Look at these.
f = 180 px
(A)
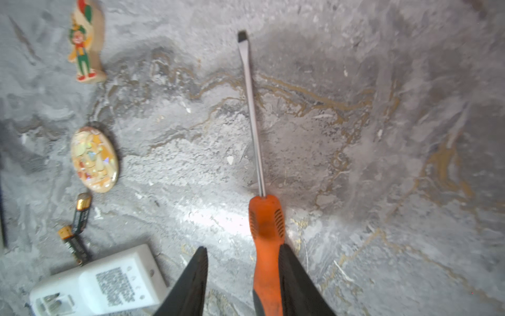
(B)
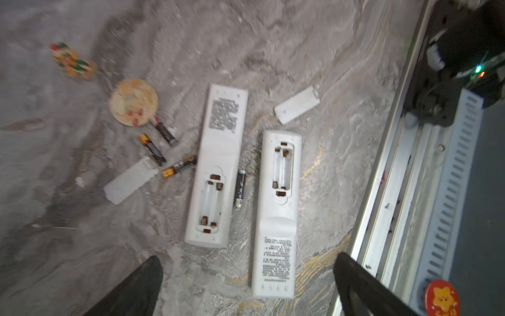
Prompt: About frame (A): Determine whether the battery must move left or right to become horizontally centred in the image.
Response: Right.

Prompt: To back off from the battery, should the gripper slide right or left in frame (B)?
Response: Right.

